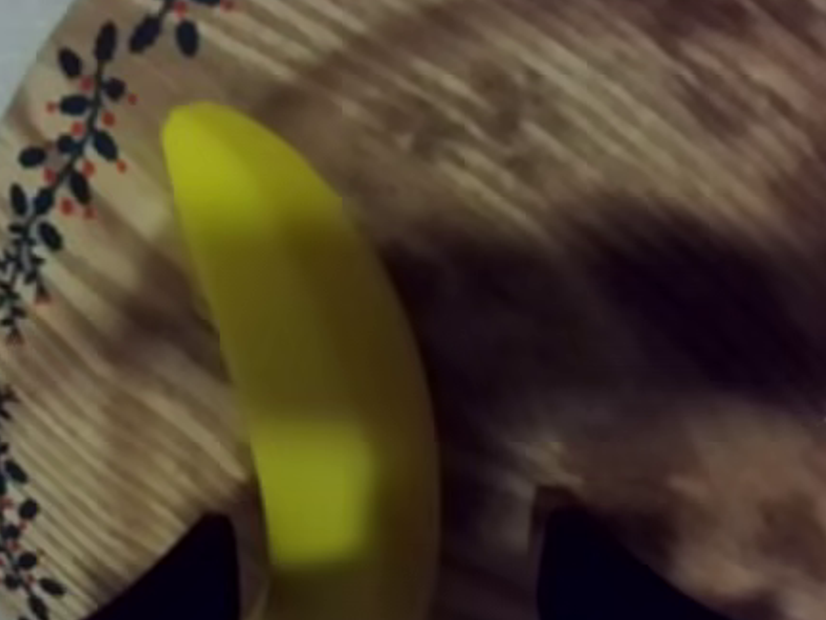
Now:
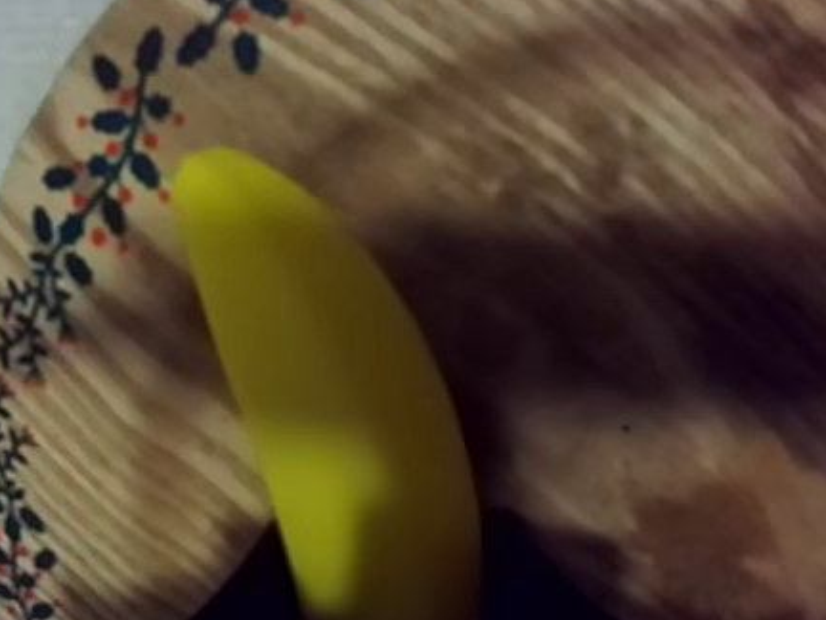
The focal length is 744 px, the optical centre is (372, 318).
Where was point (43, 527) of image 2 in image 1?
[25, 478]
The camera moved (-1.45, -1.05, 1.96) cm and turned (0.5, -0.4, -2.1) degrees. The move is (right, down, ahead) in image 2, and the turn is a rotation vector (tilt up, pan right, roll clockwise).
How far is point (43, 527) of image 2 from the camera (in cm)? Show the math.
Same point in image 1: (25, 478)
Lens distortion: too large to triangulate
Depth by eye ≈ 18.6 cm
